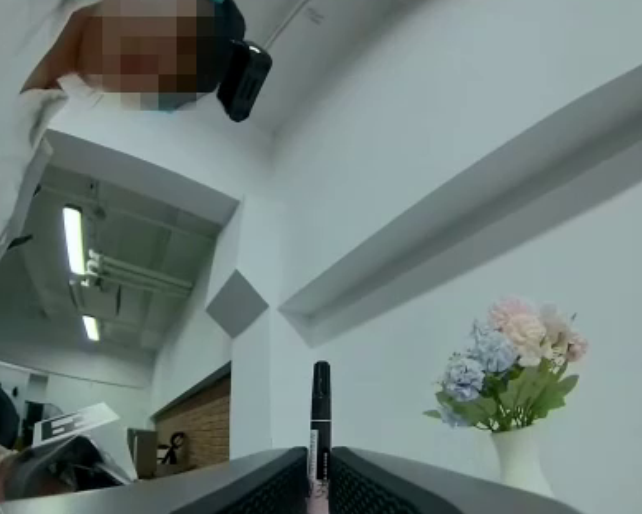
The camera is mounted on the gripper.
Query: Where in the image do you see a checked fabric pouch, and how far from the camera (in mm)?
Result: I can't tell, because I don't see any checked fabric pouch.
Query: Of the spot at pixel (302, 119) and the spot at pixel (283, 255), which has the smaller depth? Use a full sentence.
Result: Of the spot at pixel (302, 119) and the spot at pixel (283, 255), the lower depth value goes to the spot at pixel (283, 255).
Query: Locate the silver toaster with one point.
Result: I can't find the silver toaster in this picture.
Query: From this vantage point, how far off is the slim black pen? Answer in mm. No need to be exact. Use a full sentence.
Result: The photo places the slim black pen at a depth of 100 mm.
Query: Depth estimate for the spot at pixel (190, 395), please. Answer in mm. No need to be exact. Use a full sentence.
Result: Along the camera's viewing axis, the spot at pixel (190, 395) is 1935 mm out.
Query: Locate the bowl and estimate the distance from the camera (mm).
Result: This photo doesn't show any bowl.
